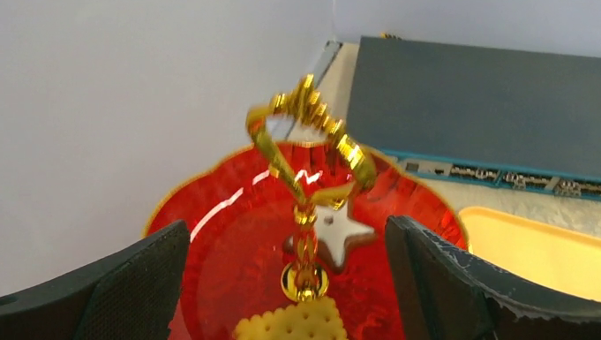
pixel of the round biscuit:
Not in the image.
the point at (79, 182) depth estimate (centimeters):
29.5
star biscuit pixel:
(341, 233)
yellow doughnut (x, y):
No yellow doughnut visible.
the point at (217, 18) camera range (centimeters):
41.0
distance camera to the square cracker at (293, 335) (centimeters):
16.3
